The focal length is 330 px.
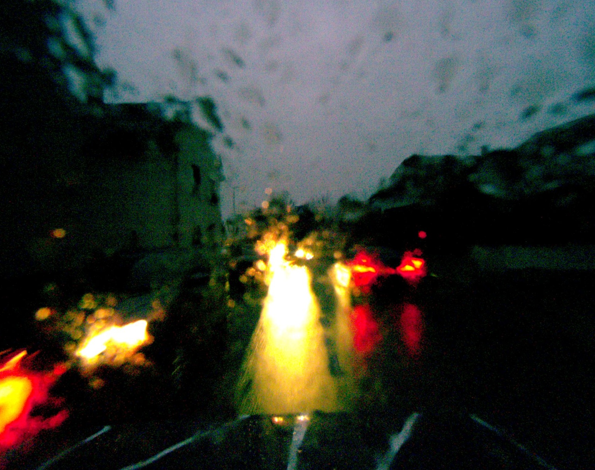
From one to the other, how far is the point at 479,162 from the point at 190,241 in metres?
32.2

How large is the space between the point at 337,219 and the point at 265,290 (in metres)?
35.9

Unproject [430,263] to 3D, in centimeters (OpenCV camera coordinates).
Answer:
(557, 119, 1362)

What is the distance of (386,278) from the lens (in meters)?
8.10

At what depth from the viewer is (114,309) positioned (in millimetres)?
3499

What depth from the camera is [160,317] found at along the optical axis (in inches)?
130

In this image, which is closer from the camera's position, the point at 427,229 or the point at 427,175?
the point at 427,229

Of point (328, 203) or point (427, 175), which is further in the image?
point (328, 203)

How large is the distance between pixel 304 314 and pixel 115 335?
549cm

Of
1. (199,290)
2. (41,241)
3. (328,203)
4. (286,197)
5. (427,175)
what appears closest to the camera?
(199,290)

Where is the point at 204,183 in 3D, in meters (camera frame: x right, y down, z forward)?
(-4.73, -2.60, 16.95)

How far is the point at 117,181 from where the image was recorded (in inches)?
523

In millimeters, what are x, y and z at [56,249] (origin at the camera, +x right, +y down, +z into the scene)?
(-5514, 345, 7661)

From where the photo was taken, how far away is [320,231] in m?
49.4

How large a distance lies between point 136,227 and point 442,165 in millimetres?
30360

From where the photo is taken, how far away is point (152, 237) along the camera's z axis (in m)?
13.2

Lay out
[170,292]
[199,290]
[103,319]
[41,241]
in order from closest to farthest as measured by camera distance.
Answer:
[103,319], [199,290], [170,292], [41,241]

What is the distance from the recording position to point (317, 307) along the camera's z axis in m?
8.79

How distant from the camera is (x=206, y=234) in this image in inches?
675

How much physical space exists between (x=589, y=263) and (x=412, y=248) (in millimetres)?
7040

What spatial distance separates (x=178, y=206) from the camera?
43.1 feet

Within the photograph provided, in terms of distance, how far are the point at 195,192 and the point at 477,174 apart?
28.4m

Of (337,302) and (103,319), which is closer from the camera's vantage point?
(103,319)
